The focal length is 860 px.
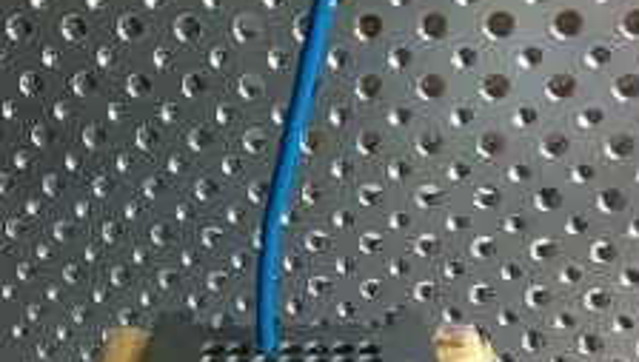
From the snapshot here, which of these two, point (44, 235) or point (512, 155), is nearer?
point (512, 155)

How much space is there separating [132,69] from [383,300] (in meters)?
0.125

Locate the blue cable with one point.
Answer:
[289, 155]

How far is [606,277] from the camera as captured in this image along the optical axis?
0.305m

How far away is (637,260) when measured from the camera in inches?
11.82

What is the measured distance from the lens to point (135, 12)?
0.284 m

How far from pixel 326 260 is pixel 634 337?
115 millimetres

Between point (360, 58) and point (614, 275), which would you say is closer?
point (360, 58)

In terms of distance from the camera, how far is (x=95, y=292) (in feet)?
1.121

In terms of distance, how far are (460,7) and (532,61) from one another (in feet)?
0.095

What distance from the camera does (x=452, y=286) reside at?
1.036ft

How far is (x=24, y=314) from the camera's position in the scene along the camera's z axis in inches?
13.76

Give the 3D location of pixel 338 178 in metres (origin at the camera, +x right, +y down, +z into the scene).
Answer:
(0.006, -0.001, 0.302)

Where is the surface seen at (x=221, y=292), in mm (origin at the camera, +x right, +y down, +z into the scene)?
(-38, 43, 331)

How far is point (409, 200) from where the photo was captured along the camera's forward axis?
30.2 cm

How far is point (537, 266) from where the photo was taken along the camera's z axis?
307 mm

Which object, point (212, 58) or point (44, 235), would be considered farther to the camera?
point (44, 235)

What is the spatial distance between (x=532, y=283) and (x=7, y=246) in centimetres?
20.2
